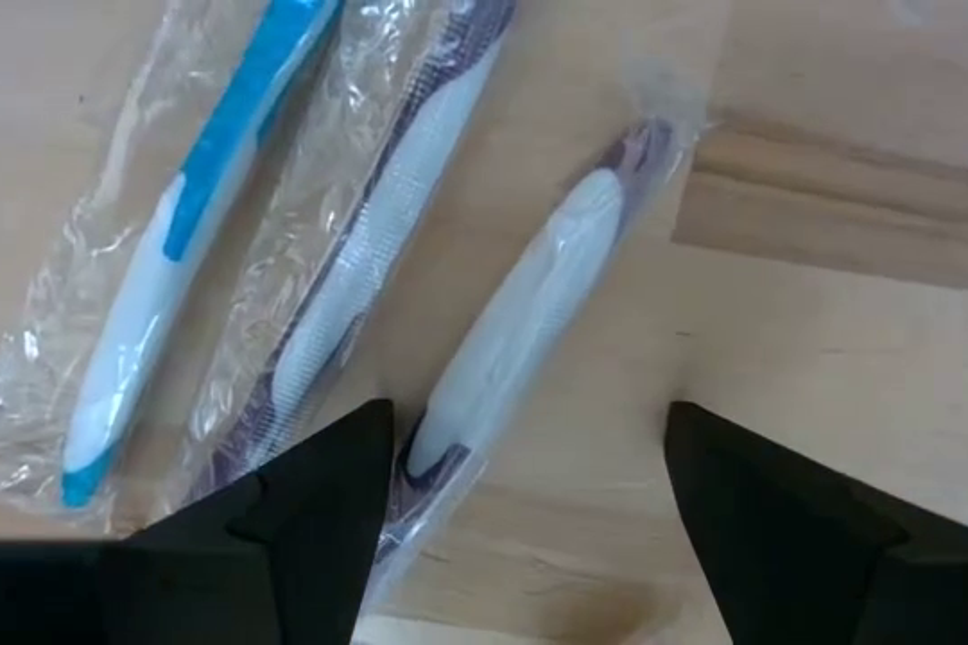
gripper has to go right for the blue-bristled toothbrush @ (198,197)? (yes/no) no
